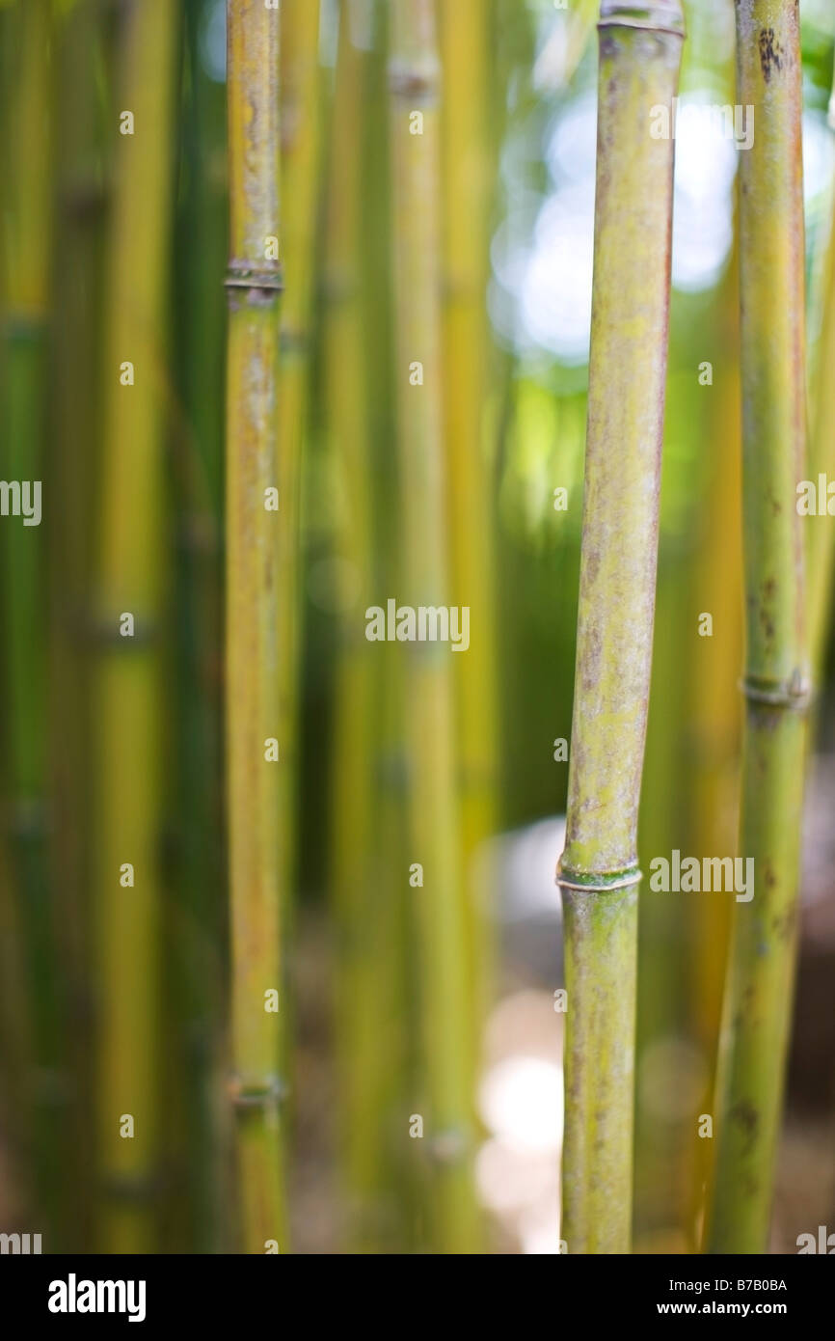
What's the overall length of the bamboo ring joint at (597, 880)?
1.3 inches
